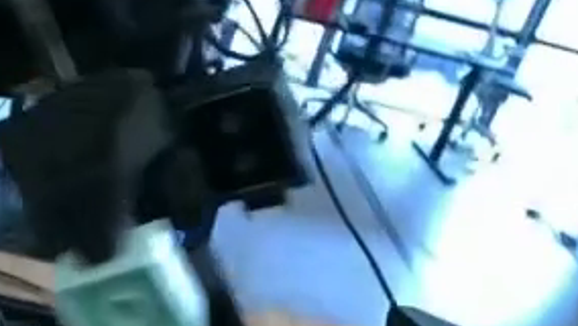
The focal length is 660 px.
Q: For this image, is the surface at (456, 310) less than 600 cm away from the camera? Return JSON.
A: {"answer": true}
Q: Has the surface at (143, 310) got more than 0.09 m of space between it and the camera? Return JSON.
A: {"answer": true}
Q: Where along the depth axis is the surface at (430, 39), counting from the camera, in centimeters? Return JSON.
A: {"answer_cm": 507.0}
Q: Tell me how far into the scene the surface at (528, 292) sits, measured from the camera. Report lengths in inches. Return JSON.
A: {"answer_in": 142.4}
